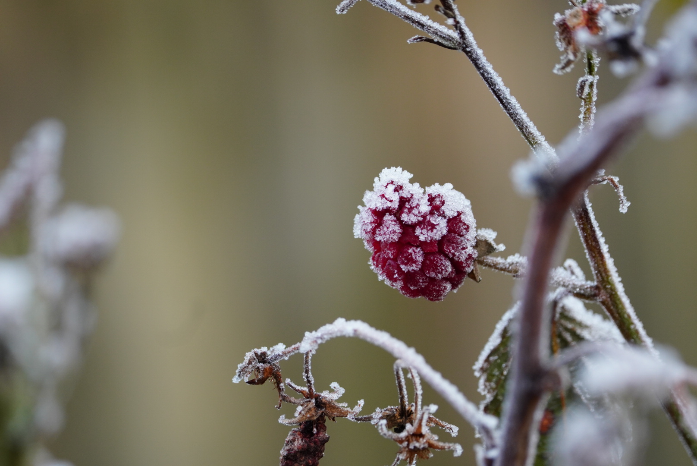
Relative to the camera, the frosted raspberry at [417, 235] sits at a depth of 0.104 m.
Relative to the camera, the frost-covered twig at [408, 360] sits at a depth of 0.088 m.
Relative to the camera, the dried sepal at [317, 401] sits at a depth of 0.103 m.
